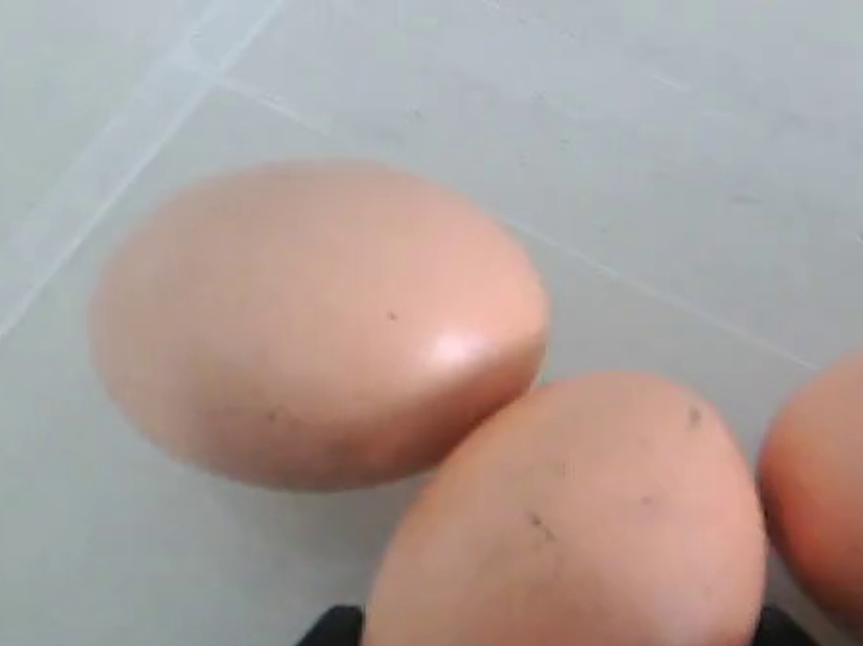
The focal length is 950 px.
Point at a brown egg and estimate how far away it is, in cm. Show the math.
Position in the image: (310, 325)
Endpoints: (91, 325), (544, 325)
Span in the image = 544 − 91 = 453 px
Real span ≈ 5.7 cm
Distance from the camera = focal length × real span / span in the image = 950 × 5.7 / 453 = 12.0 cm
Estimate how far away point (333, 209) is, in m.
0.117
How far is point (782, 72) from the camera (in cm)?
17.5
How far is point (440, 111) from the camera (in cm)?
17.4
